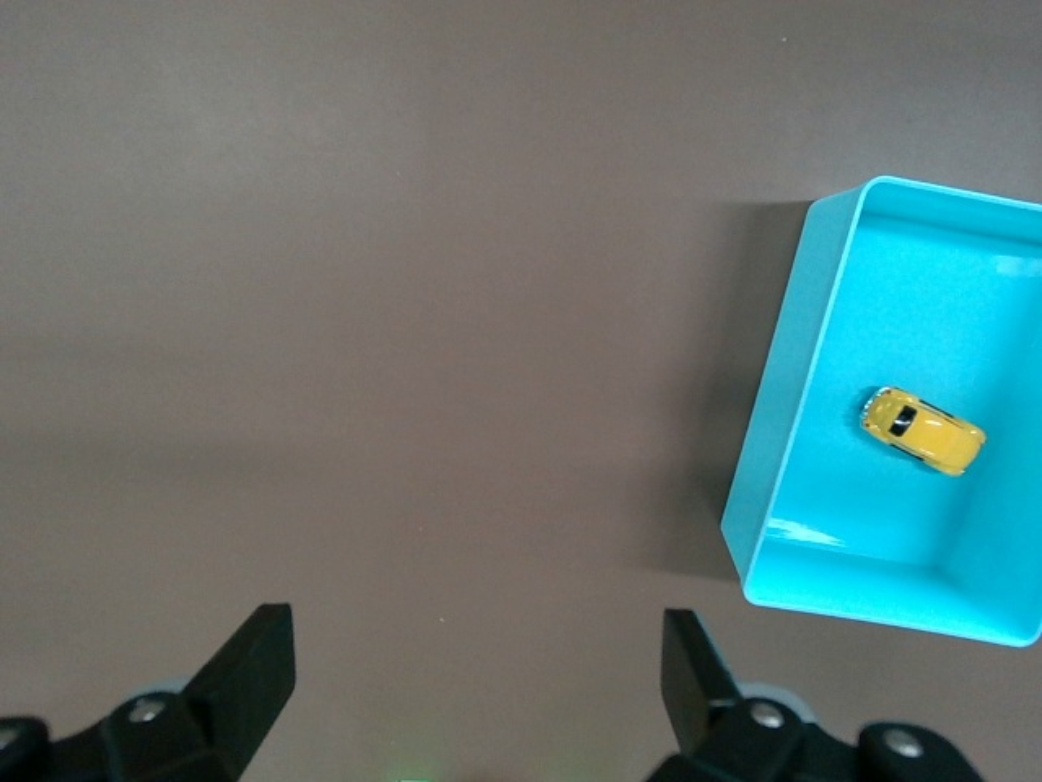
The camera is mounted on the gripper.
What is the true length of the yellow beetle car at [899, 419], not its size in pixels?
101 millimetres
